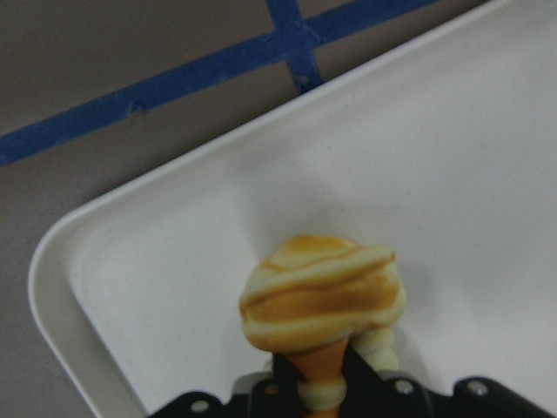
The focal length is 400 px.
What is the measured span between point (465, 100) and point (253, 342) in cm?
10.9

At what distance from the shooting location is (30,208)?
5.87 inches

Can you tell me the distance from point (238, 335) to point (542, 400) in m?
0.126

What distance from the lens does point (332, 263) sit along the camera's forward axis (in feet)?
0.432

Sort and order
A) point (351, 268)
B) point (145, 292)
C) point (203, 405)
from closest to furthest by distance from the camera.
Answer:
1. point (203, 405)
2. point (351, 268)
3. point (145, 292)

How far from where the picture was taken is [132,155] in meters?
0.146

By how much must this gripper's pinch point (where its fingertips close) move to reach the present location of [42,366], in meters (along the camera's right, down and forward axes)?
(-0.107, 0.005, 0.001)

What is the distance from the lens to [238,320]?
155 millimetres

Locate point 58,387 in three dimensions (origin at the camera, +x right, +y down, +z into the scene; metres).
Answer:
(-0.090, 0.073, 0.163)

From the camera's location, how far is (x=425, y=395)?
103 mm

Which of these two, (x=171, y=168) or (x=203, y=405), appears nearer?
(x=203, y=405)

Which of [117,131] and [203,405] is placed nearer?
[203,405]

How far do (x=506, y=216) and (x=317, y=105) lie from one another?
80 millimetres

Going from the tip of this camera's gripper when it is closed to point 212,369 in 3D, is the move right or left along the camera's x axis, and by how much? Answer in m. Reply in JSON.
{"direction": "left", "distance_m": 0.038}

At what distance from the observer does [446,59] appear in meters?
0.137

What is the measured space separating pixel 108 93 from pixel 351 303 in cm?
10.9

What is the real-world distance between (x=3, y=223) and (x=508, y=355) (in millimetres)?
199

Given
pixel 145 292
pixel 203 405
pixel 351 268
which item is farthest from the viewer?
pixel 145 292

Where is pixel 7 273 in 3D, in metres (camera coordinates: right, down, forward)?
(-0.104, 0.024, 0.154)

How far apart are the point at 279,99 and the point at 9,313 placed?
0.436 feet

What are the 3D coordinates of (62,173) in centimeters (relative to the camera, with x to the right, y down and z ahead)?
(-7.9, -1.3, 14.7)

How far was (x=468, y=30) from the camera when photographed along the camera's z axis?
0.134m

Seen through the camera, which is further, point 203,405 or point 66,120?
point 66,120

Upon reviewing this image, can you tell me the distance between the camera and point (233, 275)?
152mm

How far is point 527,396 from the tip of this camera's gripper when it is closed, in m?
0.090

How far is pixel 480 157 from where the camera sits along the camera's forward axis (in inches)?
5.68
